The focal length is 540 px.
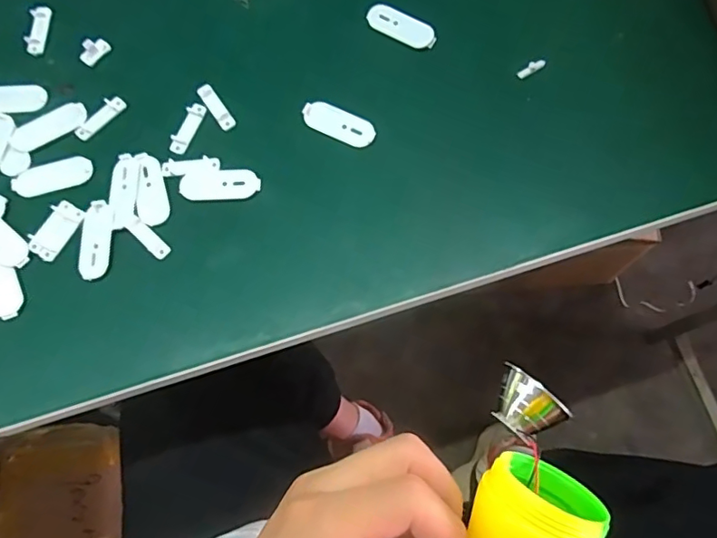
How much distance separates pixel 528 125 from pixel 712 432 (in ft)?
2.82

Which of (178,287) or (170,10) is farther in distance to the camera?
(170,10)

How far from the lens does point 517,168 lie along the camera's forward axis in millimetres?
344

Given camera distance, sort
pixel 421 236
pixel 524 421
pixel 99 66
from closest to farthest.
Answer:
pixel 524 421, pixel 421 236, pixel 99 66

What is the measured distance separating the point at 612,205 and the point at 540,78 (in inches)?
3.96

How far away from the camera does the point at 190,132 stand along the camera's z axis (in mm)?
371

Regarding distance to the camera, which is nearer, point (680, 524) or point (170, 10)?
point (170, 10)

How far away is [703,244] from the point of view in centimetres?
104.9

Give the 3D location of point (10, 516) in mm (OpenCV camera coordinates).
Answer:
(-494, 356, 818)

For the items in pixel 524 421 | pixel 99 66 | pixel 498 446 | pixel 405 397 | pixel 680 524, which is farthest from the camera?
pixel 405 397

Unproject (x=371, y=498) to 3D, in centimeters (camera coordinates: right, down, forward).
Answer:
(0.5, 8.5, 19.8)

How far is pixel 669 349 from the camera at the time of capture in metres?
0.98

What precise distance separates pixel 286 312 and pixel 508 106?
0.651 feet

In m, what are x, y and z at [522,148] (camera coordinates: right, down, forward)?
(0.109, -0.080, 0.347)

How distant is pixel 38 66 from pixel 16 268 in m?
0.15

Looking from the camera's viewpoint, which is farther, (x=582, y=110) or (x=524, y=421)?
(x=582, y=110)

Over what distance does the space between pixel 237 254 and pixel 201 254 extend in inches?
0.86

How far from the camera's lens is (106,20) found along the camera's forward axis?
40.7cm

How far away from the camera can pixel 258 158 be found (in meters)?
0.36

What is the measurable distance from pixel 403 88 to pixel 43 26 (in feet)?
0.86

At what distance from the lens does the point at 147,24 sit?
40.4 cm

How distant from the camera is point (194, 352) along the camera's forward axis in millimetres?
331

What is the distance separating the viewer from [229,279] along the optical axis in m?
0.34
